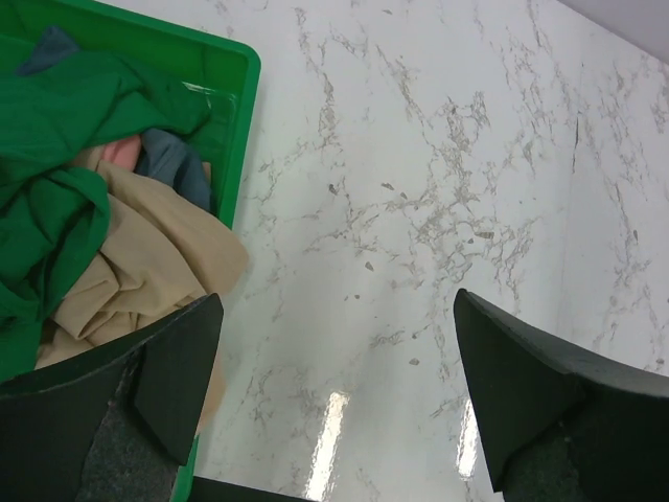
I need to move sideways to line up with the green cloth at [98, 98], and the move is 17.0 cm to the left.
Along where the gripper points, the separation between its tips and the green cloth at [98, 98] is 18.8 cm.
